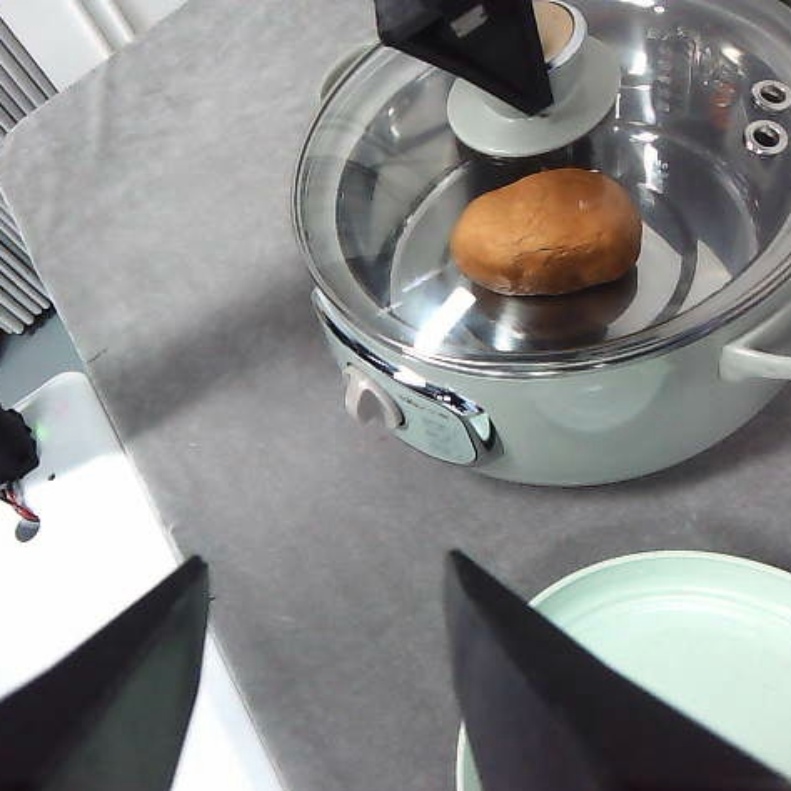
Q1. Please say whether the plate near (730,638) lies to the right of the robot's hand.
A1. yes

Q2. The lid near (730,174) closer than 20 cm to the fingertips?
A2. no

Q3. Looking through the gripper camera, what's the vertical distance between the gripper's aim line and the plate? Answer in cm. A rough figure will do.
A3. down: 15 cm

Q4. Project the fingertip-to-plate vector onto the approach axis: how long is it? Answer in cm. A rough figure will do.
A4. 17 cm

